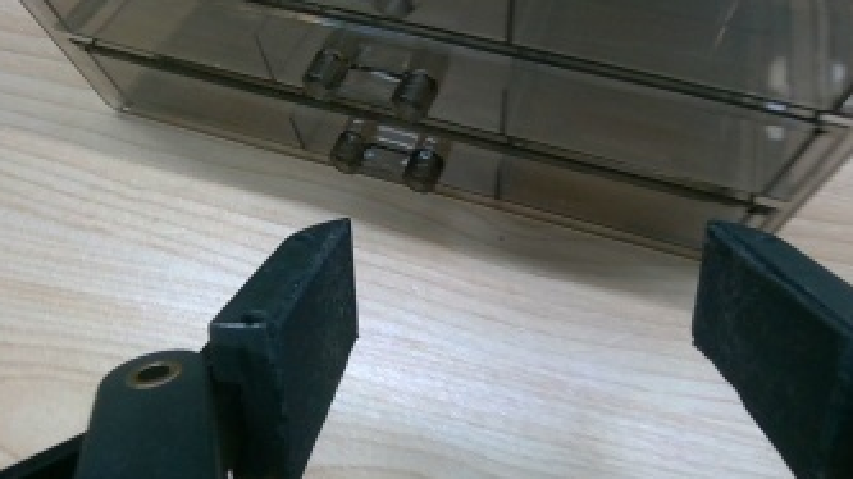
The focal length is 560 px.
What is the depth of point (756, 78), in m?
0.116
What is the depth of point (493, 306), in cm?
17.4
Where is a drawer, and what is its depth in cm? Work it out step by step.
Position in the image: (639, 211)
Endpoints: (409, 185), (422, 130)
Span in pixels = sqrt((422 - 409)**2 + (185 - 130)**2) = 57 px
Actual span ~ 1.7 cm
Depth = focal length * actual span / span in pixels = 560 * 1.7 / 57 = 16.7 cm
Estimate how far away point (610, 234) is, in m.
0.184
